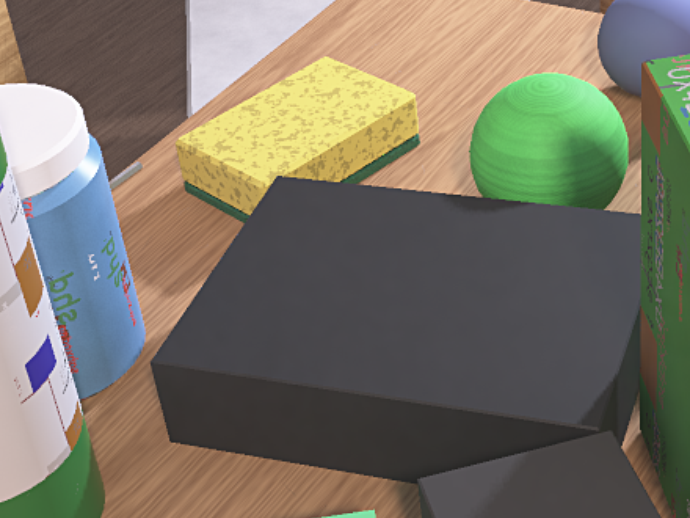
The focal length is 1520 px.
I want to know how far the sponge at (298,135) is from the camera. [centimetres] Format: JSON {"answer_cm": 72.1}
I want to know how far the spot at (579,240) is from the camera. [centimetres] Format: JSON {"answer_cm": 60.6}
I want to know how far the spot at (77,437) is from the camera. [centimetres] Format: JSON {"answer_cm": 54.9}
